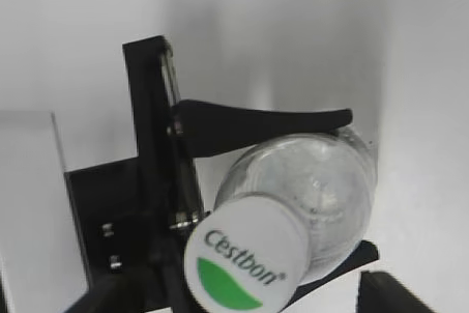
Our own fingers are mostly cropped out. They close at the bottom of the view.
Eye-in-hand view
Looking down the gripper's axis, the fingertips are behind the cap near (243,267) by 15 millimetres.
